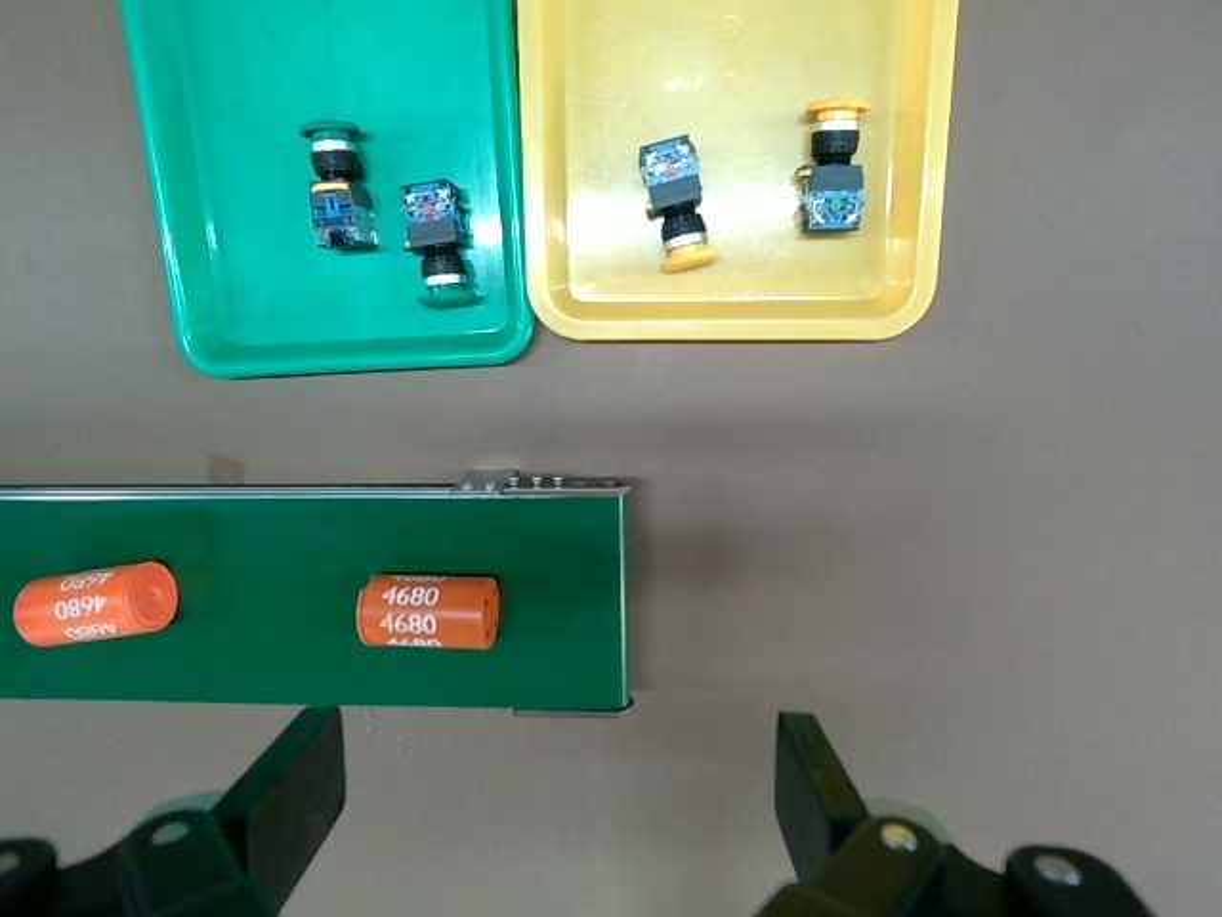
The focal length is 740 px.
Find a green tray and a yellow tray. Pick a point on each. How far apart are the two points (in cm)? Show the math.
Green tray: pixel (231, 75), depth ≈ 49.8 cm
Yellow tray: pixel (621, 75), depth ≈ 48.3 cm
Difference across the image ≈ 26.5 cm
Depth difference = 49.8 - 48.3 = 1.5 cm
Total distance = √(difference across the image² + depth difference²) = √(26.5² + 1.5²) = 26.5 cm
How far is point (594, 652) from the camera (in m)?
0.50
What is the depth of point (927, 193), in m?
0.46
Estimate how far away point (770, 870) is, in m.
0.60
